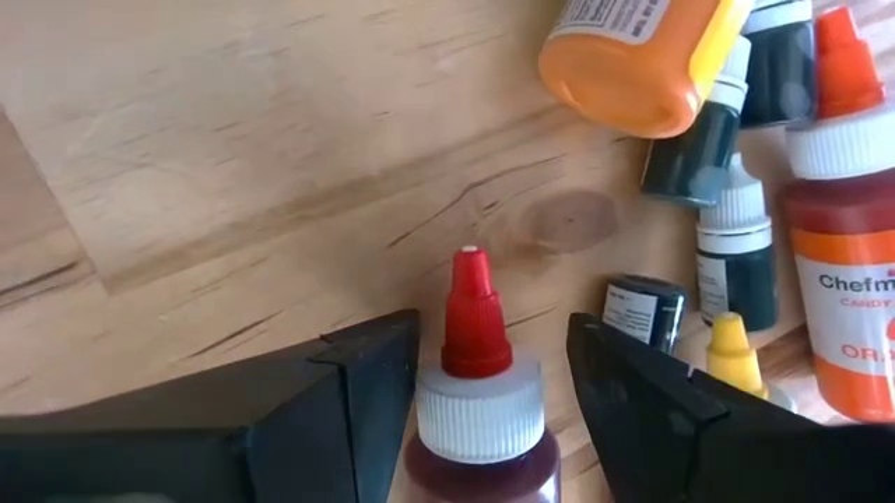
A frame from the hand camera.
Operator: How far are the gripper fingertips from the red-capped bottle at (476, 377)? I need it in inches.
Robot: 0.9 inches
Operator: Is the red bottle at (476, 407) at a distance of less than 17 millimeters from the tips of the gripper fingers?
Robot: No
